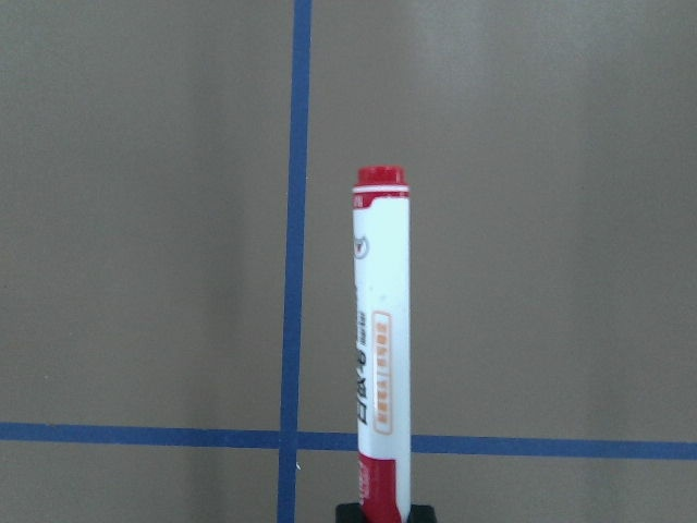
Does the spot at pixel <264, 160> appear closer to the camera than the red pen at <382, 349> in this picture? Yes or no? No.
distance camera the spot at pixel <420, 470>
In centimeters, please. 28.8 centimeters.
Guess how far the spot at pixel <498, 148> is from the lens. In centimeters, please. 29.1 centimeters.
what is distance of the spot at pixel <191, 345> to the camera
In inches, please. 11.3 inches.
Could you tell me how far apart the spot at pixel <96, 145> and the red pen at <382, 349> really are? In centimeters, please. 24.2 centimeters.
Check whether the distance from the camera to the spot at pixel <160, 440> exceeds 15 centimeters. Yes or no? Yes.
